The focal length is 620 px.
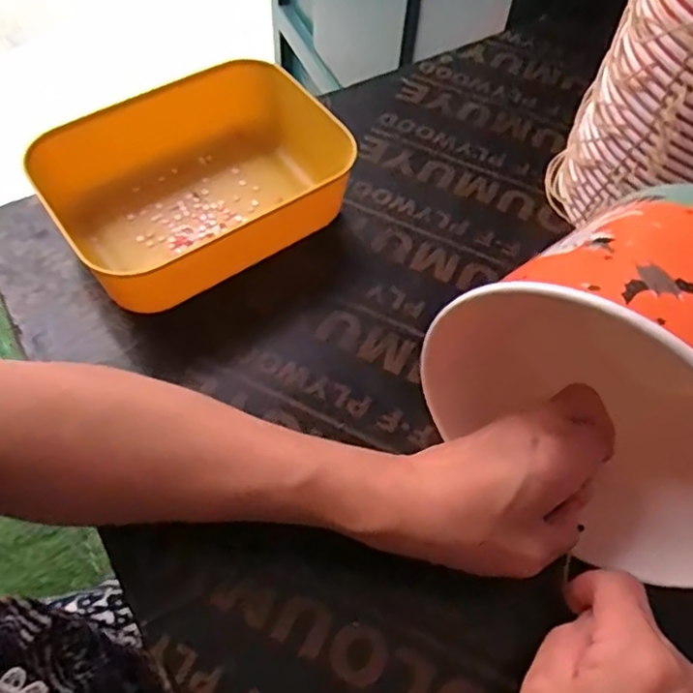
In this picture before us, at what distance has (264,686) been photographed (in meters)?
0.296

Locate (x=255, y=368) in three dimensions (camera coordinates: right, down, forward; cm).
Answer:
(-5.7, 1.3, 38.5)

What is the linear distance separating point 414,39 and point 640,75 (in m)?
0.532

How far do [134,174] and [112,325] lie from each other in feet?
0.401

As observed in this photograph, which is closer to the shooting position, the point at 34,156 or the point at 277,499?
the point at 277,499

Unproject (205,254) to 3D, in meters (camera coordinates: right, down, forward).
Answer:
(-0.084, -0.055, 0.370)

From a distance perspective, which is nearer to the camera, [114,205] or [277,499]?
[277,499]

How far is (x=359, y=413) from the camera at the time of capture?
37.3 centimetres

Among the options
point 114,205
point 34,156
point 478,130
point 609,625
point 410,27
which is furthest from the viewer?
point 410,27

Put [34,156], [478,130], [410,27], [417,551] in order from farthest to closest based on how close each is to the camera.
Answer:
[410,27] → [478,130] → [34,156] → [417,551]

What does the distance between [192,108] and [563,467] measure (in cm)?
34.9

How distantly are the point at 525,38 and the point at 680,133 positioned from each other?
0.945ft

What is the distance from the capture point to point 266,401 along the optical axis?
375 mm

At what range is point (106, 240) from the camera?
43.8 centimetres

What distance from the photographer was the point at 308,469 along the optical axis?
0.950 feet

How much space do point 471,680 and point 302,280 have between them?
0.255m

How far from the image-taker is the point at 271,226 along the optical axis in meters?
0.393

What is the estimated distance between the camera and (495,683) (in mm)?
299

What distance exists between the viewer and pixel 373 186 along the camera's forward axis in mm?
472

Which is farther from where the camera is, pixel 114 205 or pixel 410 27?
pixel 410 27

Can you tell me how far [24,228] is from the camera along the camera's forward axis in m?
0.440

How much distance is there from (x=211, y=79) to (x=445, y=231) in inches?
7.95

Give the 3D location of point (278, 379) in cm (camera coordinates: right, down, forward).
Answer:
(-4.2, 2.0, 38.0)
